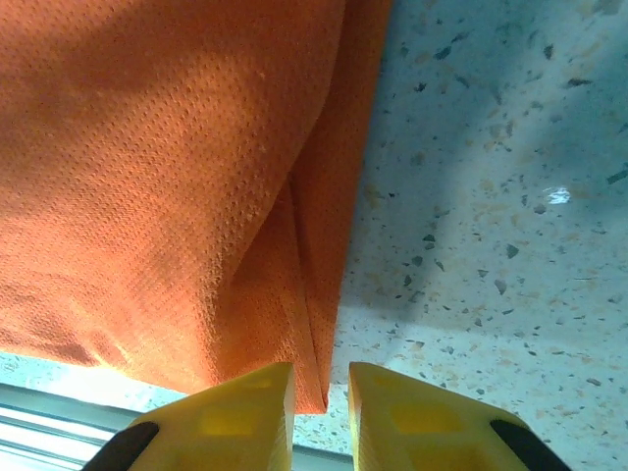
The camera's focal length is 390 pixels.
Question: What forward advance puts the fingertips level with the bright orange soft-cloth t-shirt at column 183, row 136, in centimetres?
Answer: The bright orange soft-cloth t-shirt at column 183, row 136: 1.5 cm.

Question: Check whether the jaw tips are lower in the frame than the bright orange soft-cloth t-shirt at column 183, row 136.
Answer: Yes.

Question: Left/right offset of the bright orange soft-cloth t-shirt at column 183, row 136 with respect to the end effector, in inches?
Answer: Best guess: 1.2 in to the left.

